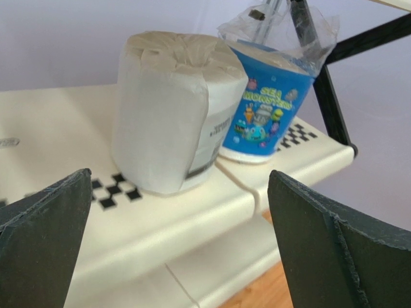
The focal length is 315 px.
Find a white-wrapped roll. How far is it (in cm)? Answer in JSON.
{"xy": [172, 115], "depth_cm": 22.4}
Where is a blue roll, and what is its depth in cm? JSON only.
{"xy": [262, 111], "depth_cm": 31.1}
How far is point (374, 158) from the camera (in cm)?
61.8
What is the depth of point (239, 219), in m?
0.28
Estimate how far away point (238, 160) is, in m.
0.34
